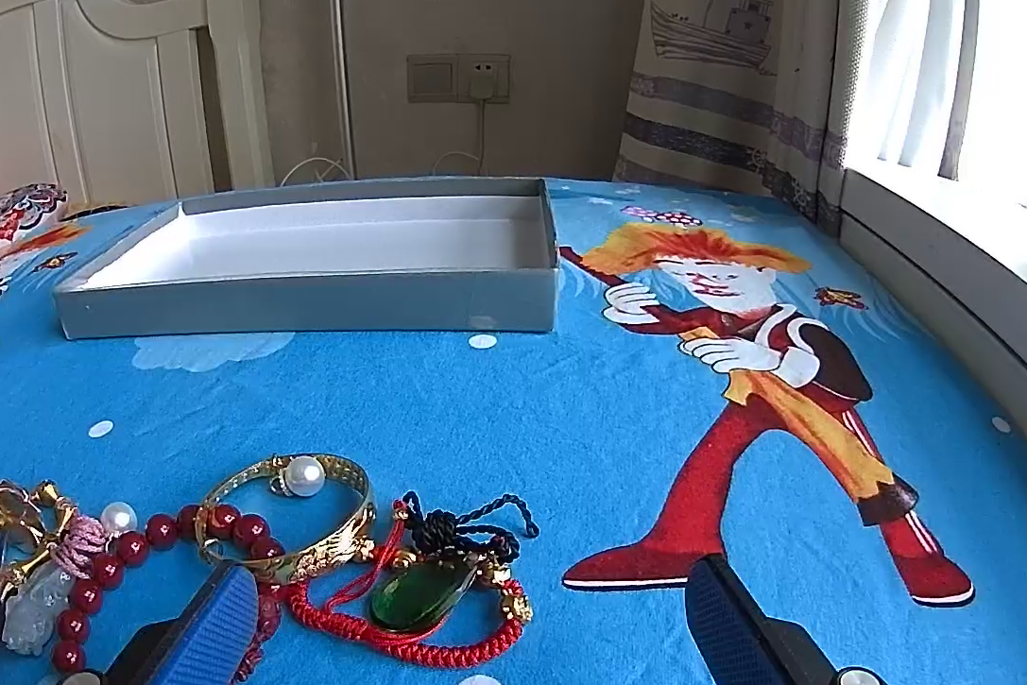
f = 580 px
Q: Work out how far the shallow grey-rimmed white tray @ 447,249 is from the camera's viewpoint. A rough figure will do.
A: I'd say 367 millimetres.
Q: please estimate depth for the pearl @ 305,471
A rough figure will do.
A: Approximately 192 millimetres.
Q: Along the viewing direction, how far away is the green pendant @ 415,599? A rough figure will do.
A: Approximately 157 millimetres.
